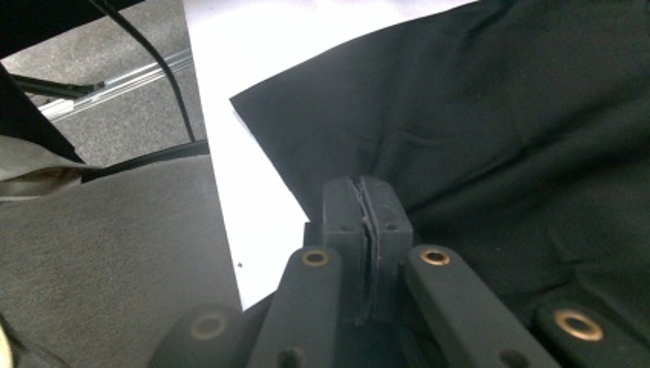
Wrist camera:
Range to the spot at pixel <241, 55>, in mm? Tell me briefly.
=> The spot at pixel <241, 55> sits 170 mm from the camera.
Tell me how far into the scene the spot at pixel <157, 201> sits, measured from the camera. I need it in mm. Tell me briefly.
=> The camera sees the spot at pixel <157, 201> at a depth of 279 mm.
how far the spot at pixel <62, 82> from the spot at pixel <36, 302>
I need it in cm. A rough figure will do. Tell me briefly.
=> distance from the spot at pixel <62, 82> to the spot at pixel <36, 302> is roughly 143 cm
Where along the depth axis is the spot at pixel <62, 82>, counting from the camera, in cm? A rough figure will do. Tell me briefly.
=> From where the picture was taken, the spot at pixel <62, 82> is about 131 cm away.
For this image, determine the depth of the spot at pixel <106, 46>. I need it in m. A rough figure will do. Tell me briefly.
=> From the viewpoint of this photo, the spot at pixel <106, 46> is 1.37 m away.
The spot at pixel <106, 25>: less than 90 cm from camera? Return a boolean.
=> false
